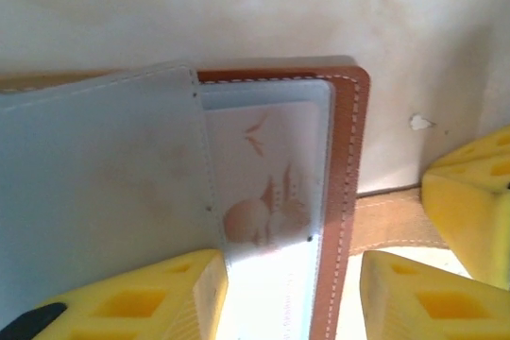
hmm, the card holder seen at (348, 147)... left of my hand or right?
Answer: Right!
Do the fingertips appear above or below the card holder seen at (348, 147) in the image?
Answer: In the image, the fingertips are below the card holder seen at (348, 147).
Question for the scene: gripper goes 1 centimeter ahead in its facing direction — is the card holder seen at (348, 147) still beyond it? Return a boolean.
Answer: True
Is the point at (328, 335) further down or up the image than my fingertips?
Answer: The point at (328, 335) is further down in the image.
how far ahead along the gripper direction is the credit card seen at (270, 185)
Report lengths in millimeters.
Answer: That'd be 10 millimeters.
